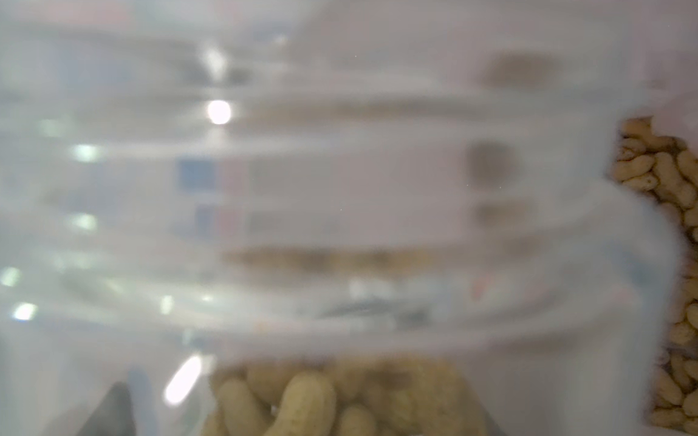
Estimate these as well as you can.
distance camera to the surface at (x=186, y=421) ... 0.081 m
estimated depth of the surface at (x=80, y=412) ... 0.080 m
estimated 3D distance, the surface at (x=96, y=410) to the surface at (x=80, y=412) ... 0.006 m
point-to-point distance the surface at (x=188, y=404)–the surface at (x=186, y=421) ... 0.007 m
